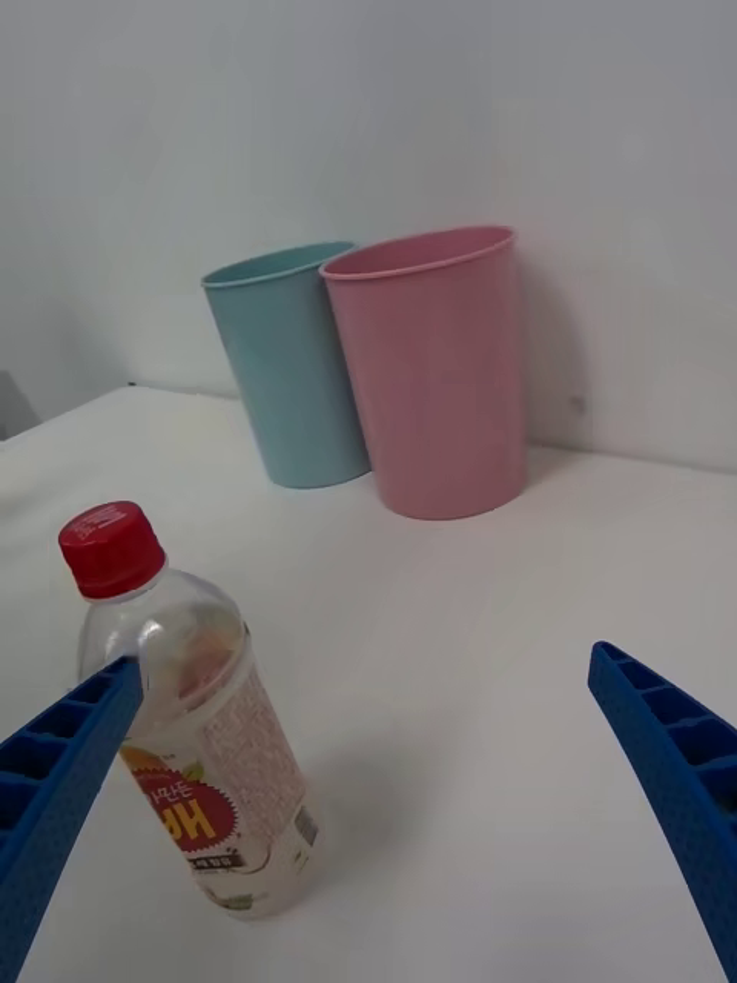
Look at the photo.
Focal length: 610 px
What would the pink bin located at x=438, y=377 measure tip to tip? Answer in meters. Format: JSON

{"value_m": 0.266}

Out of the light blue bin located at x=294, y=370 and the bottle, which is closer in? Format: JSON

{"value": "bottle"}

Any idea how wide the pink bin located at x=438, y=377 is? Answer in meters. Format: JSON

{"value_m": 0.148}

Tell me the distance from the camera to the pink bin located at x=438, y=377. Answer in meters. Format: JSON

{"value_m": 0.482}

